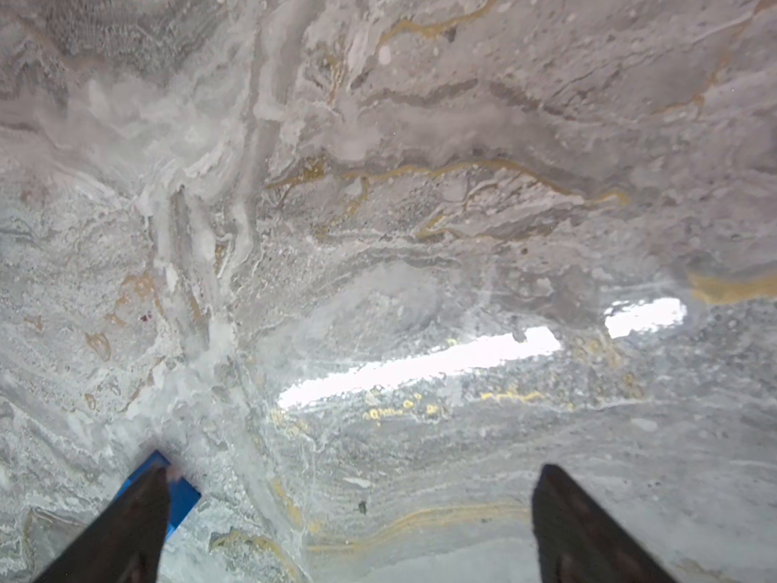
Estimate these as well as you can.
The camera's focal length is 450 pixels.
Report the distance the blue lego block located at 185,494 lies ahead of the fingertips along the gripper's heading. 8.3 cm
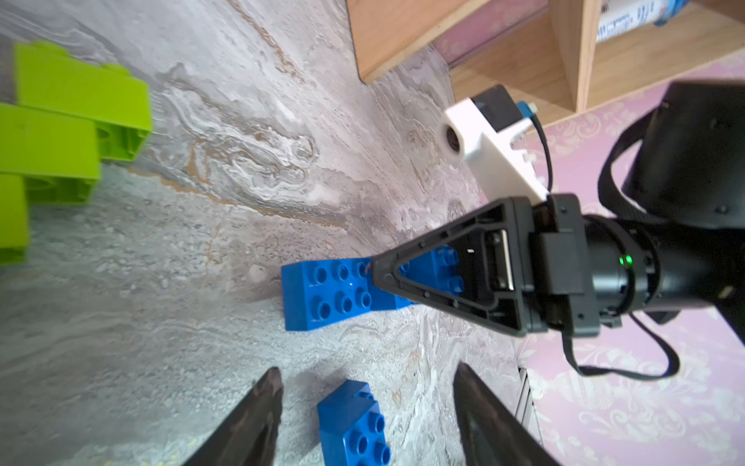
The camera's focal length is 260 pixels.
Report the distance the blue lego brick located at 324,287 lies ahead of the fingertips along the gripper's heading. 4.8 cm
